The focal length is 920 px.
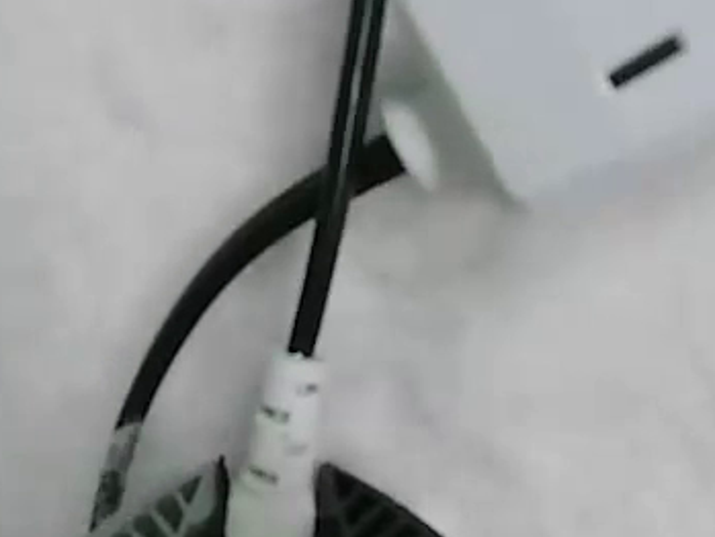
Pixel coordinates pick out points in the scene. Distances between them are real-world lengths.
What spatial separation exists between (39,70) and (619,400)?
7.8 centimetres

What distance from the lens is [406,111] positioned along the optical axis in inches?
3.80

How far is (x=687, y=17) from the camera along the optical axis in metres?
0.09

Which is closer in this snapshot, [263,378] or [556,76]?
[556,76]

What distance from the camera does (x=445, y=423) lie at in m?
0.11

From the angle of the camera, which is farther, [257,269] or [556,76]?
[257,269]

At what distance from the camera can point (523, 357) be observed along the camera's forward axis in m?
0.11

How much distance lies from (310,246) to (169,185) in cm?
1.8

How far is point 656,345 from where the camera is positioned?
0.11m

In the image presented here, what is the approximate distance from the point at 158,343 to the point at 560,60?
0.188 ft

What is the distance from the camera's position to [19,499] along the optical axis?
117 mm

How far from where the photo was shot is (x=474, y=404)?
11.3cm

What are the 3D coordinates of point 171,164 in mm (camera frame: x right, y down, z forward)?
(-22, -12, 107)

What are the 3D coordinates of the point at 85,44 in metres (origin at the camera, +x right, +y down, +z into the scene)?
(-0.031, -0.025, 0.105)

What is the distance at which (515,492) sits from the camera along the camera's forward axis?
114mm

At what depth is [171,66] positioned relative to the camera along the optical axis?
10.4 cm

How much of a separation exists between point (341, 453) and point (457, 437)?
0.049 ft

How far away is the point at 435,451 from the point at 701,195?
0.04m

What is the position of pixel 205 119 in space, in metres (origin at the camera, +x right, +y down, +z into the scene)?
(-0.017, -0.017, 0.105)

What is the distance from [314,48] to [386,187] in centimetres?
1.8
